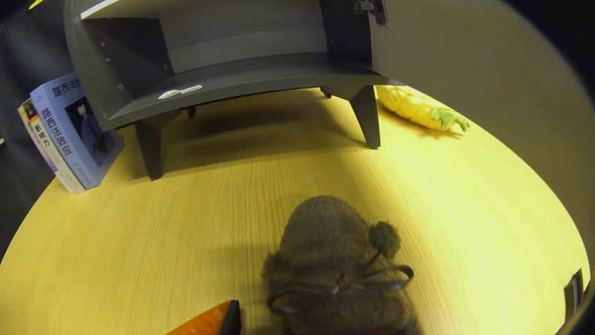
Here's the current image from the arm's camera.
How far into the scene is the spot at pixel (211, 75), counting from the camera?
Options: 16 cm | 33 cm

33 cm

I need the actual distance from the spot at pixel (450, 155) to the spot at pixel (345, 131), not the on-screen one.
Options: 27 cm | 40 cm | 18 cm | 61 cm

18 cm

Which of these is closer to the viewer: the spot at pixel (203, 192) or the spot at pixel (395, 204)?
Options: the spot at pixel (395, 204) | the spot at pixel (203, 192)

the spot at pixel (395, 204)

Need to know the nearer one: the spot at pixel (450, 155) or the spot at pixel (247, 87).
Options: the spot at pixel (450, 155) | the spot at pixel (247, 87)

the spot at pixel (247, 87)

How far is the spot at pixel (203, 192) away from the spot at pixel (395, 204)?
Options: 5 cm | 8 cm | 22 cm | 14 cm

22 cm

